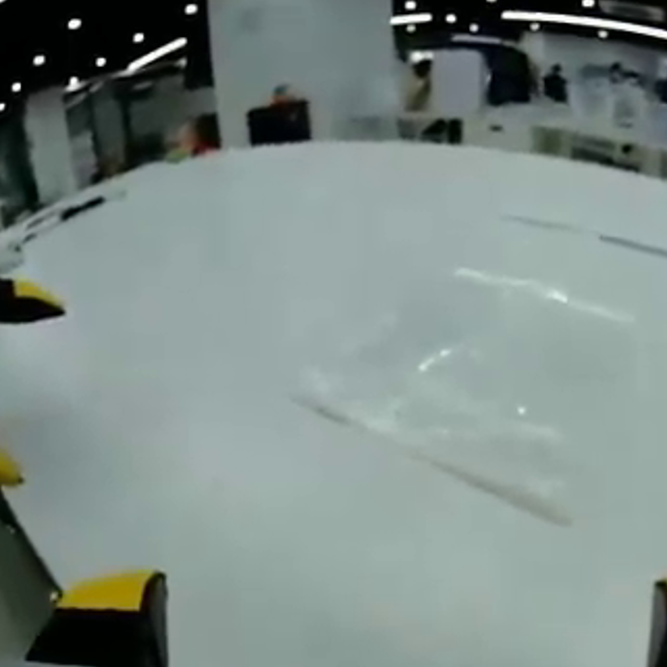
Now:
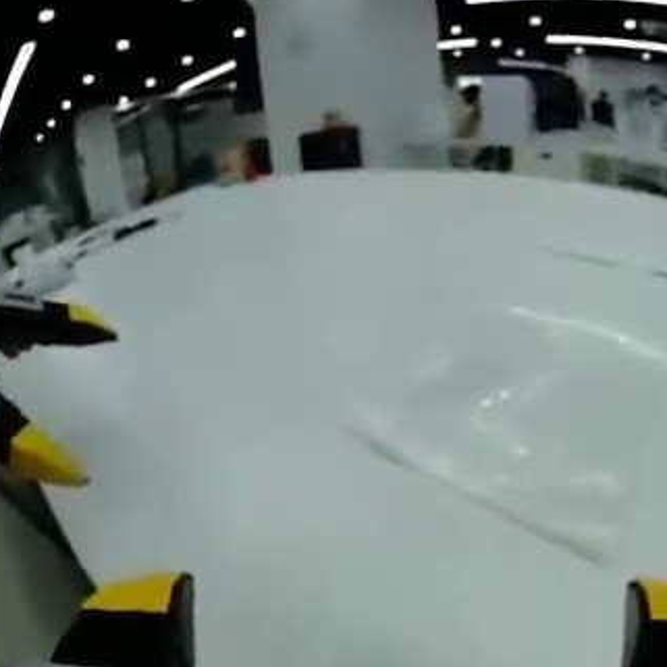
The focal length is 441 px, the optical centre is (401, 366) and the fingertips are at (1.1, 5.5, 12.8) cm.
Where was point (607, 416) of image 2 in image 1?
[566, 380]
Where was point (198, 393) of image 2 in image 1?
[147, 368]
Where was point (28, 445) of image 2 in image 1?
out of view
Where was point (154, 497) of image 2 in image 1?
[110, 479]
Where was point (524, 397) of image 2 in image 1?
[480, 362]
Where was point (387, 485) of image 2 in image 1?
[343, 453]
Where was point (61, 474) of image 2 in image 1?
out of view
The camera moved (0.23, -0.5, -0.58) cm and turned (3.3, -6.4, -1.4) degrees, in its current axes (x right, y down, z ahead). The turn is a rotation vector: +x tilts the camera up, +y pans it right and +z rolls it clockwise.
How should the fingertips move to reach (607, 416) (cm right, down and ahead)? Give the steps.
Same point in image 1: (566, 380)
Lens distortion: too large to triangulate
Depth by eye ≈ 26.4 cm
Right of the camera ≈ 13.4 cm
Down from the camera ≈ 3.3 cm
From the fingertips = (right, down, depth) − fingertips = (13.4, 3.3, 26.4) − (1.1, 5.5, 12.8) = (12.3, -2.2, 13.6) cm
Between the fingers? no
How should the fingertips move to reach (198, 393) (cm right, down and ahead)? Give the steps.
Same point in image 1: (147, 368)
Lens distortion: too large to triangulate
Depth by eye ≈ 31.9 cm
Right of the camera ≈ -15.9 cm
Down from the camera ≈ 2.1 cm
From the fingertips = (right, down, depth) − fingertips = (-15.9, 2.1, 31.9) − (1.1, 5.5, 12.8) = (-17.0, -3.4, 19.1) cm
Between the fingers? no
